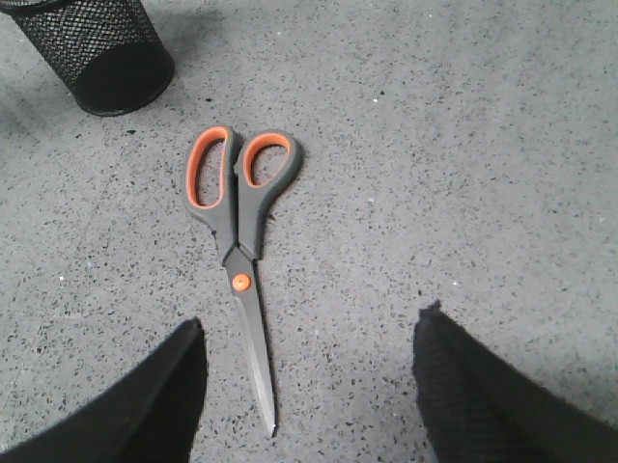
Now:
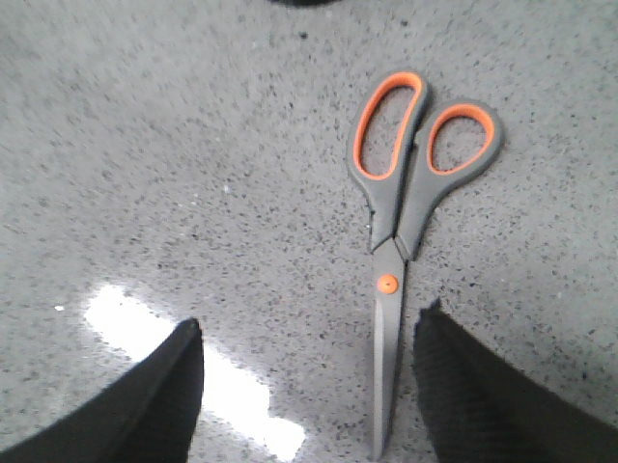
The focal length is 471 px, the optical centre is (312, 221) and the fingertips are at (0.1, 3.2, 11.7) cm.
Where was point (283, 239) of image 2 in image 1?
[147, 285]
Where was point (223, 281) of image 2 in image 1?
[100, 340]
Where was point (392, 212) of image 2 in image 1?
[230, 227]
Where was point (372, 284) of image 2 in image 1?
[231, 290]
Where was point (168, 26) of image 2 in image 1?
[17, 161]
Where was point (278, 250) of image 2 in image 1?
[145, 295]
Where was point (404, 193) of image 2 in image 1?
[238, 211]
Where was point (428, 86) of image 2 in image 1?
[235, 132]
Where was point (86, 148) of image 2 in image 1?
out of view
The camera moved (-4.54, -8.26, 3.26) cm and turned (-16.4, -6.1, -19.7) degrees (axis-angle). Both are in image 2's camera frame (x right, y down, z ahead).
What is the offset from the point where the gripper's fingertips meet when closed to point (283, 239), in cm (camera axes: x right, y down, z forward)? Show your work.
Same point in image 1: (147, 285)
Lens distortion: small
Without the rotation = (147, 285) rotated by (16.4, 6.1, 19.7) degrees = (210, 101)
Disparity in y = 101 - 239 = -138 px
Pixels from centre = 101 - 221 = -120 px
Depth = (focal length * move down - pixels from centre * move ahead) / disparity = (471 * (-8.26) - (-120) * 3.26) / (-138) = (-3890.46 - (-391.2)) / (-138) = -3499.26 / (-138) = 25.4 cm
Right of the camera = (x - centre x) * depth / focal length = (283 - 312) * 25.4 / 471 = -1.6 cm
Down from the camera = (y - centre y) * depth / focal length = (239 - 221) * 25.4 / 471 = 1.0 cm
From the fingertips = (right, down, depth) - fingertips = (-1.6, 1.0, 25.4) - (0.1, 3.2, 11.7) = (-1.7, -2.2, 13.7) cm
Would the fingertips close on that exact spot? no
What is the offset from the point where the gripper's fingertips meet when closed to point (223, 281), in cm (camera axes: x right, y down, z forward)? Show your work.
Same point in image 1: (100, 340)
Lens distortion: small
Without the rotation = (100, 340) rotated by (16.4, 6.1, 19.7) degrees = (155, 138)
Disparity in y = 138 - 281 = -143 px
Pixels from centre = 138 - 221 = -83 px
Depth = (focal length * move down - pixels from centre * move ahead) / disparity = (471 * (-8.26) - (-83) * 3.26) / (-143) = (-3890.46 - (-270.58)) / (-143) = -3619.88 / (-143) = 25.3 cm
Right of the camera = (x - centre x) * depth / focal length = (223 - 312) * 25.3 / 471 = -4.8 cm
Down from the camera = (y - centre y) * depth / focal length = (281 - 221) * 25.3 / 471 = 3.2 cm
From the fingertips = (right, down, depth) - fingertips = (-4.8, 3.2, 25.3) - (0.1, 3.2, 11.7) = (-4.9, 0.0, 13.6) cm
Would the fingertips close on that exact spot? no
